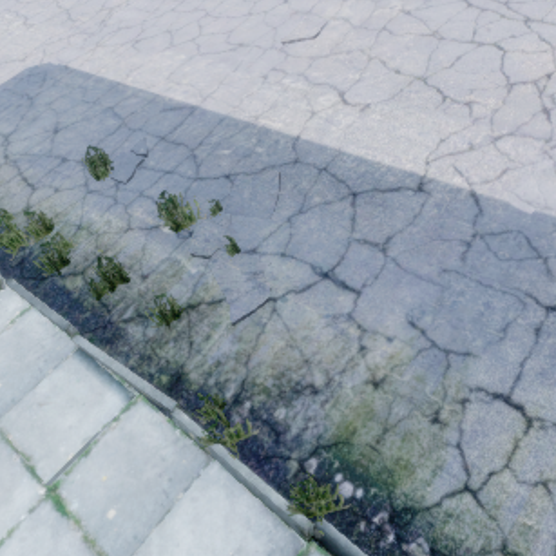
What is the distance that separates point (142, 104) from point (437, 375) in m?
6.27

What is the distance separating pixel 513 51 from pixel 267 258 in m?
4.21

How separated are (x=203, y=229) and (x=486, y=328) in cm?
312

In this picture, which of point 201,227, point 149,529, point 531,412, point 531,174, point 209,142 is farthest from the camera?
point 209,142

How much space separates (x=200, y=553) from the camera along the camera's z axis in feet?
14.2

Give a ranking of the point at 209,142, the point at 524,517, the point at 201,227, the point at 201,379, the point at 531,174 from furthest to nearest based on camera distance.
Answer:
the point at 209,142, the point at 201,227, the point at 531,174, the point at 201,379, the point at 524,517

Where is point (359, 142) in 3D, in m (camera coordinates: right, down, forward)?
(0.97, -1.64, 6.70)

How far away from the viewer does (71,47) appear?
1086 centimetres

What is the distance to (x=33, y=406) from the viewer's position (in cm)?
555

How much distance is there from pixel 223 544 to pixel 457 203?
143 inches

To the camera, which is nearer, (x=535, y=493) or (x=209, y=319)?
(x=535, y=493)

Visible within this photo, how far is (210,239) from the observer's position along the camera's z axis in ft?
20.6

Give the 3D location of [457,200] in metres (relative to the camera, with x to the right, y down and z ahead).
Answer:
(1.80, -0.81, 5.71)

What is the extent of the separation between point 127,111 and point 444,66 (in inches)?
185

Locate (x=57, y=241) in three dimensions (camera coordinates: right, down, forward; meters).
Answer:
(-2.45, -0.44, 6.50)

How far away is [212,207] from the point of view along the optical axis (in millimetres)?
6487

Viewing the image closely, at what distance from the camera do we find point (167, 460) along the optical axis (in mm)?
4876

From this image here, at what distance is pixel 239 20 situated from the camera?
31.7ft

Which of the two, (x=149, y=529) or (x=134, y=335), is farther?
(x=134, y=335)

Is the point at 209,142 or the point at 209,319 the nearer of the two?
the point at 209,319

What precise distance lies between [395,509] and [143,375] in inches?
98.5

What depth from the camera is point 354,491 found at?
14.1 feet

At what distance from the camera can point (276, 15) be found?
30.9ft
